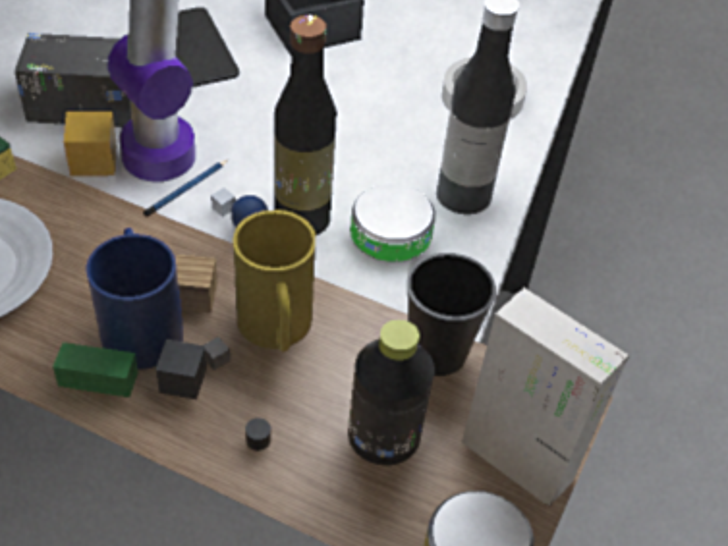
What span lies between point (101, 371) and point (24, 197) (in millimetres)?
275

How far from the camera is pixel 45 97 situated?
115.0cm

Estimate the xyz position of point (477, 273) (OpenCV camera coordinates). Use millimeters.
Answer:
(101, 1, 945)

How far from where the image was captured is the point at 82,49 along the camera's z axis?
1.156 m

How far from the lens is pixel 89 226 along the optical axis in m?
1.074

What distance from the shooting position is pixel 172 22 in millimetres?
1016

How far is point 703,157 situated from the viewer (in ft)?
7.758

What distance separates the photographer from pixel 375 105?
4.045 ft

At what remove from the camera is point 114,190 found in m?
1.113

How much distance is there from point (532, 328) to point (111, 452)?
1.145 m

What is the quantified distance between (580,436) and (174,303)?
1.208ft

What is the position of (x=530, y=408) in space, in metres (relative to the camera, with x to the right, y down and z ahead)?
(0.131, 0.107, 0.830)

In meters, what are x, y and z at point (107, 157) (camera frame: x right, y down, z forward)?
(-0.271, -0.122, 1.108)

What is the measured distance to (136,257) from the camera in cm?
95.4

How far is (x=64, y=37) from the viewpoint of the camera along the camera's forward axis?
3.830 ft
